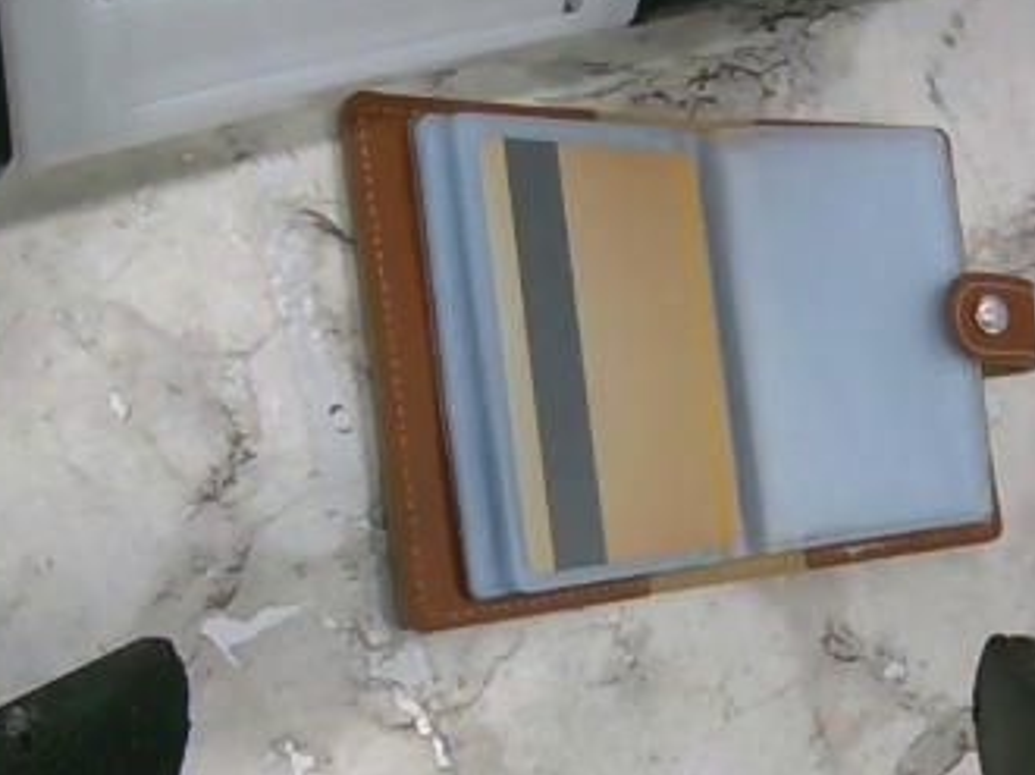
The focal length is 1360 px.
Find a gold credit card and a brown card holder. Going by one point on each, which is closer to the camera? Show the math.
Gold credit card: at (591, 205), depth ≈ 27.8 cm
Brown card holder: at (989, 299), depth ≈ 31.9 cm
Comparison: 27.8 < 31.9
Answer: gold credit card
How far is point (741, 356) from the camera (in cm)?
30.1
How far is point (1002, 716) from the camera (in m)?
0.14
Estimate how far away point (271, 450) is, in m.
0.25
